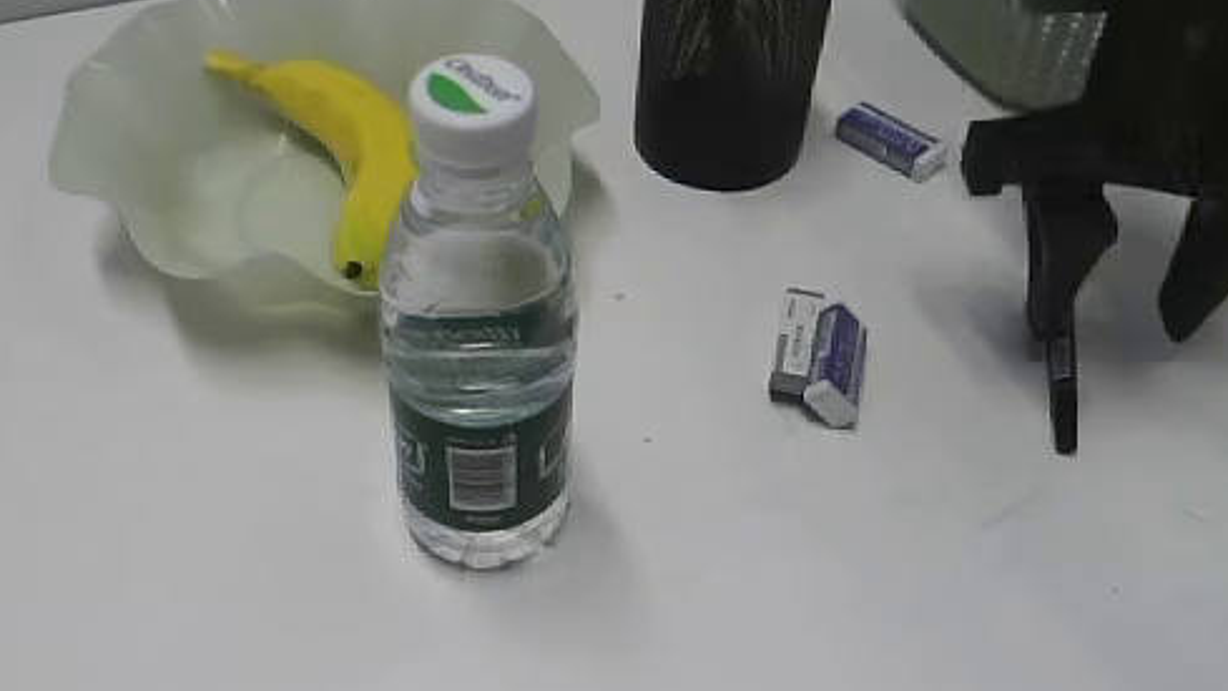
compared to the eraser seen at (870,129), is the bottle closer to or farther from the camera? closer
Pretend the robot grabs the eraser and brings it to the bottle. Does the gripper carry it left or right in the frame? left
Does the bottle span more than 4 cm in width? yep
